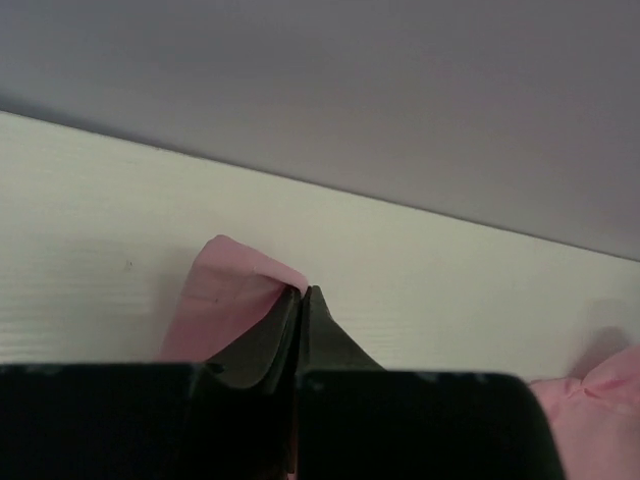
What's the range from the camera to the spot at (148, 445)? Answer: 1.1 inches.
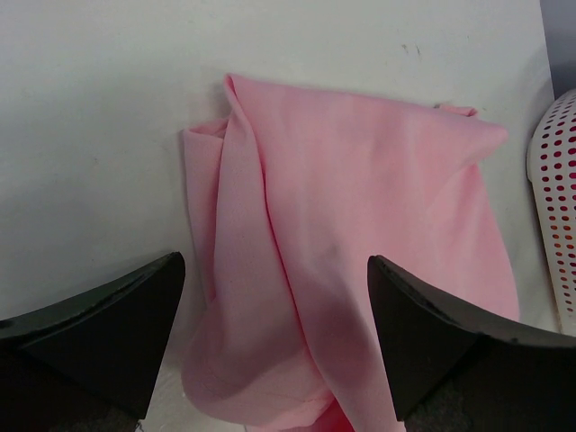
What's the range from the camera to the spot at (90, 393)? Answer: 3.2 inches.
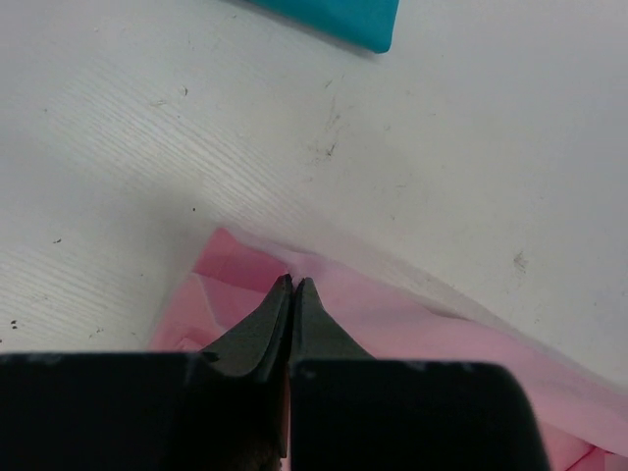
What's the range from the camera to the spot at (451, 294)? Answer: 12.0 inches.
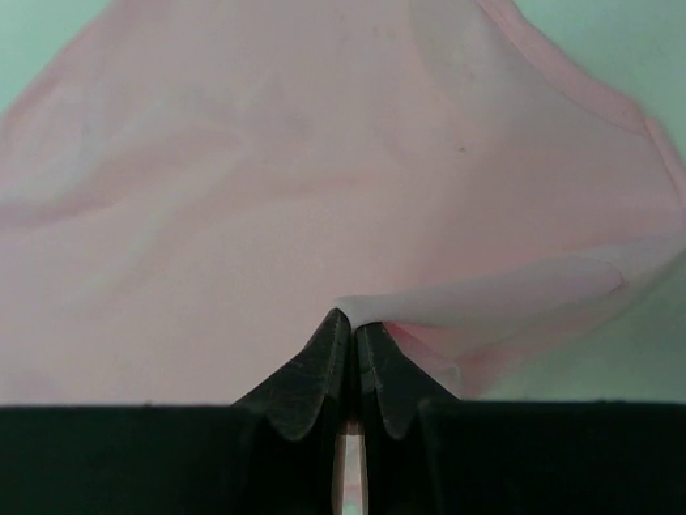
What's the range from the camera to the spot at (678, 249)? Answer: 9.3 inches.
